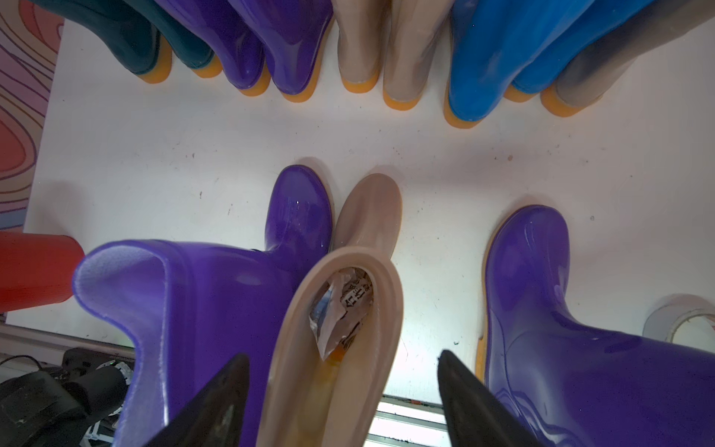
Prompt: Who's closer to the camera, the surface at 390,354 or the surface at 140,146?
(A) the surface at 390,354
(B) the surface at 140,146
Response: (A) the surface at 390,354

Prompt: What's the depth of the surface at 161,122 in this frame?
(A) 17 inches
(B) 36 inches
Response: (A) 17 inches

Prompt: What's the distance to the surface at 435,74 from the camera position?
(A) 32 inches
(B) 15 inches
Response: (B) 15 inches

